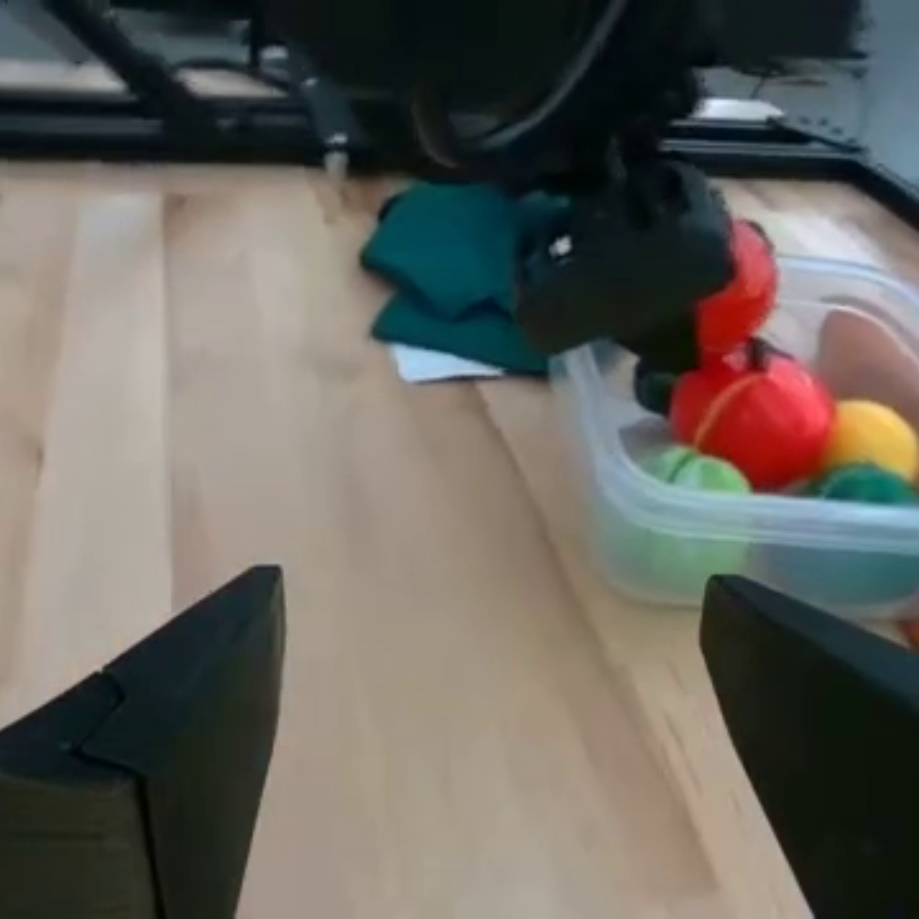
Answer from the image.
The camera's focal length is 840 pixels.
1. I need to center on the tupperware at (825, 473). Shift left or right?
right
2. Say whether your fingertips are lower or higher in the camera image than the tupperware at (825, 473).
lower
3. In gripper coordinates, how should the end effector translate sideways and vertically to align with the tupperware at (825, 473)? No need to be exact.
right by 0.15 m and down by 0.06 m
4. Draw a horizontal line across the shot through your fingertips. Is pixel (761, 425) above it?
yes
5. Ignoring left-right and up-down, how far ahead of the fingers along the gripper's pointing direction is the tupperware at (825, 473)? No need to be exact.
approx. 0.20 m
